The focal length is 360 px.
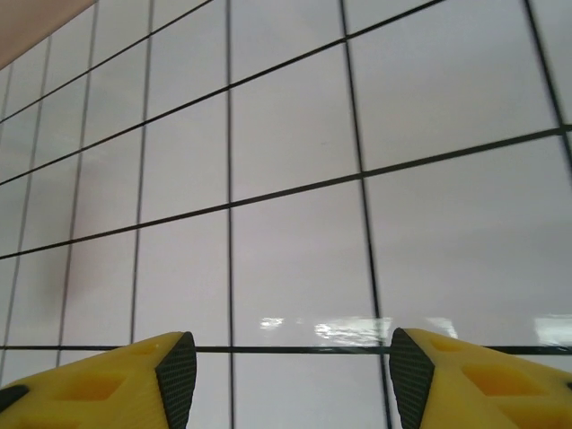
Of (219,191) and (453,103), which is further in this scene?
(219,191)

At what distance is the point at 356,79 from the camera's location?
0.231m

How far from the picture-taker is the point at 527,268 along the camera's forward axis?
6.49 inches

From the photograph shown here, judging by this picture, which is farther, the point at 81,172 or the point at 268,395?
the point at 81,172

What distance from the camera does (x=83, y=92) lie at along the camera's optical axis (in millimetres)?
401

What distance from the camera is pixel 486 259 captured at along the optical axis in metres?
0.174

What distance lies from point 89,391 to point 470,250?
172mm

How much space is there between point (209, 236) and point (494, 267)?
0.183m

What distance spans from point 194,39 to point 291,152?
165 millimetres

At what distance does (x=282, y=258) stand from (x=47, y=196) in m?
0.314

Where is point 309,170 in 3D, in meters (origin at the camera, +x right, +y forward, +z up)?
(0.015, 0.234, 0.029)

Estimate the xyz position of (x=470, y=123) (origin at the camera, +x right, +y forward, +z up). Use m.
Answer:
(0.100, 0.192, 0.049)

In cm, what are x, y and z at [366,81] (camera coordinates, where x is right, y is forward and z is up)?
(5.2, 22.8, 8.5)

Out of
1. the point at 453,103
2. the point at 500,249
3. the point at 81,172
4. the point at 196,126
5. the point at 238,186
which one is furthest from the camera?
the point at 81,172

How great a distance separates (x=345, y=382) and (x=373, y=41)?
0.691ft

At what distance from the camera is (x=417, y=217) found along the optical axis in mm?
194

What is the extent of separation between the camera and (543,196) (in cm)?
16.8

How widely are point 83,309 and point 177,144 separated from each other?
0.172 meters

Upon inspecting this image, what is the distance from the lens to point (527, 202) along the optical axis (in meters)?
0.171

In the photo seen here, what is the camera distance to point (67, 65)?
1.420 ft

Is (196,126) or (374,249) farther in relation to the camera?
(196,126)

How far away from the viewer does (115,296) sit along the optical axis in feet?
0.989

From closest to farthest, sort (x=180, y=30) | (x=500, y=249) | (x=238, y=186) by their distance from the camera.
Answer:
1. (x=500, y=249)
2. (x=238, y=186)
3. (x=180, y=30)
